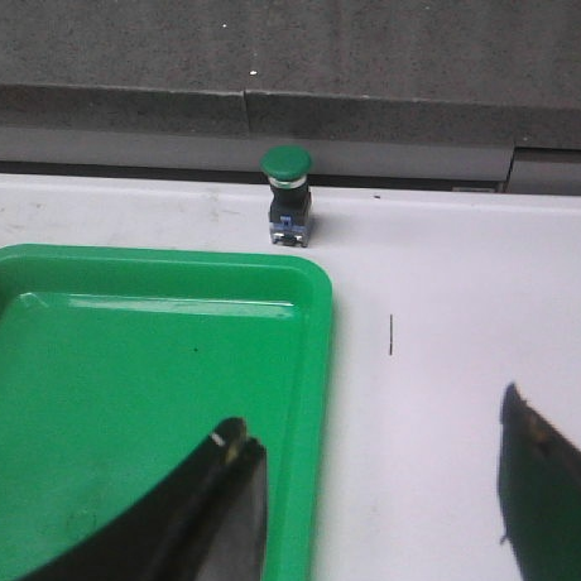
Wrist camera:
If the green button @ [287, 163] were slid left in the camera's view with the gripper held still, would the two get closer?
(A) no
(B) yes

A

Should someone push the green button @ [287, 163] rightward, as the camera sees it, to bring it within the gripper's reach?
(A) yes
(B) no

A

